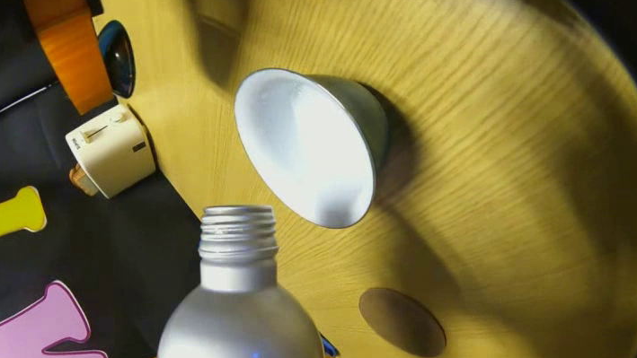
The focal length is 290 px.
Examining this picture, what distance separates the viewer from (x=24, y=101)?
0.402 meters

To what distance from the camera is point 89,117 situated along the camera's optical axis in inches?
20.71

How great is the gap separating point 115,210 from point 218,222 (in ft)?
1.781

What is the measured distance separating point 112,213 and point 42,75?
49.6cm

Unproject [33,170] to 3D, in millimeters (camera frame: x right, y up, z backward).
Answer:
(-608, 64, -402)

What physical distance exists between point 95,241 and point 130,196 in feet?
0.450

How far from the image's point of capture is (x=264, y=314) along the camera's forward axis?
0.268 feet

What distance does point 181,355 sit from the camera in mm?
68

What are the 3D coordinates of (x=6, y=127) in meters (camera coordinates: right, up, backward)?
(-0.687, 0.198, -0.361)

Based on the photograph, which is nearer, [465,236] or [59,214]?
[465,236]

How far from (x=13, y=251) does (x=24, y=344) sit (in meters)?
0.218

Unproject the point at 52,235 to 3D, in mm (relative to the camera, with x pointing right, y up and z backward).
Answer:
(-510, -102, -370)

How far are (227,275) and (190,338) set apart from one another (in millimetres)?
27

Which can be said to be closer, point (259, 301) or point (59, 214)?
point (259, 301)

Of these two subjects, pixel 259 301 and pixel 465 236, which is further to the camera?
pixel 465 236

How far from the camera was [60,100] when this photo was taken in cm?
47.6

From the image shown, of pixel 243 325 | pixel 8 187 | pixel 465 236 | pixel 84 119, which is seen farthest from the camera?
pixel 84 119

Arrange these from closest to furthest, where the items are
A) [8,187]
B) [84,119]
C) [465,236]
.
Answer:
[465,236] → [8,187] → [84,119]

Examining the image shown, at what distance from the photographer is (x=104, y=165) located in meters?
0.425

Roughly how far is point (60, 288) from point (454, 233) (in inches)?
22.05

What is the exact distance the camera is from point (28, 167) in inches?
15.48

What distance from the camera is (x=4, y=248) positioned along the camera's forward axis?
0.285 m

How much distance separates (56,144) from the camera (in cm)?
45.5
